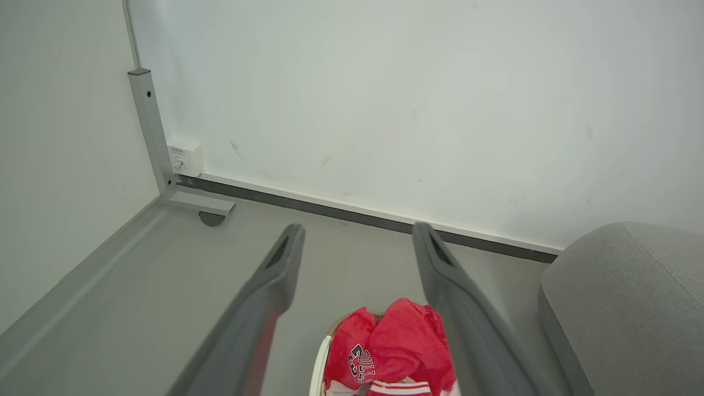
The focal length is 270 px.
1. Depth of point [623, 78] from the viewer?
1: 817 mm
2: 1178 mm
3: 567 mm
3: 567 mm
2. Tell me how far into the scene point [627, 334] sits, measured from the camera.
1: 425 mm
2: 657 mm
1: 425 mm
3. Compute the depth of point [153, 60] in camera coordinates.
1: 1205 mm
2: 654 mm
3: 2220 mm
2: 654 mm
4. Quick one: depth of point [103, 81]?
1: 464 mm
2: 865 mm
1: 464 mm
